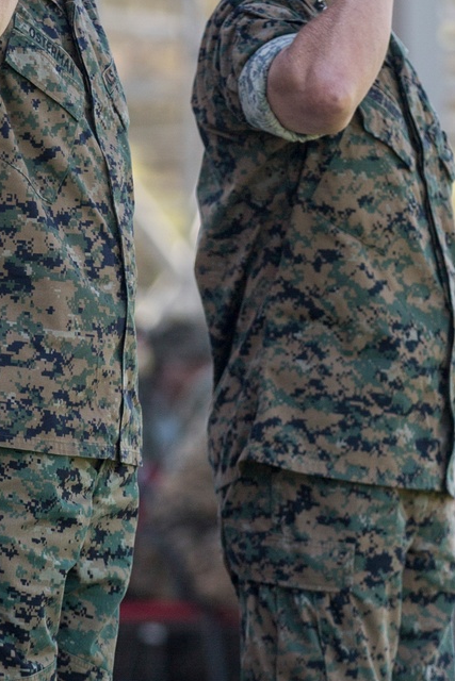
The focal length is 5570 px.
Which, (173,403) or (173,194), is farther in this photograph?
(173,194)

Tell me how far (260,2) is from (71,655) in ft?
4.32

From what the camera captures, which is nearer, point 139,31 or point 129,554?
point 129,554

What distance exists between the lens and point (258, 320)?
8.65 m

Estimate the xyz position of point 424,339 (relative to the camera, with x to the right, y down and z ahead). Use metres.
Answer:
(0.30, 0.00, 8.54)

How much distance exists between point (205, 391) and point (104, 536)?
10591 millimetres

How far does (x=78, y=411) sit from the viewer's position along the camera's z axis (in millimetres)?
7670

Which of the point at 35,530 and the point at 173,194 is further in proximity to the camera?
the point at 173,194

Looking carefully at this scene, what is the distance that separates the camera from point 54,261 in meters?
7.65

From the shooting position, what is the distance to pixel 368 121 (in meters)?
8.53

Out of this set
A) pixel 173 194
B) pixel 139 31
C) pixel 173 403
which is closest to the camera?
pixel 173 403

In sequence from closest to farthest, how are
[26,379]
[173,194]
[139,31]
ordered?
[26,379] < [139,31] < [173,194]

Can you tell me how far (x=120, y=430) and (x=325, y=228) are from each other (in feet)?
2.60

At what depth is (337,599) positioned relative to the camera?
27.3 feet

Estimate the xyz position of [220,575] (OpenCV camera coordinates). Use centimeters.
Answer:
(-2, 75, 1766)

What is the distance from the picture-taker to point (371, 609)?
834 centimetres

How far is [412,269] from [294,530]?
45cm

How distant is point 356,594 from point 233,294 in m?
0.70

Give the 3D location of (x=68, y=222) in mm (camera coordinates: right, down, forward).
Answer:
(-221, -164, 7772)

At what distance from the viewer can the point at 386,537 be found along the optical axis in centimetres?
840

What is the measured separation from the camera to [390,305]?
8.47 m

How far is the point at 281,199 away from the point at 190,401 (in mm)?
10949

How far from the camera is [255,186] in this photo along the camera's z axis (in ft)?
28.6
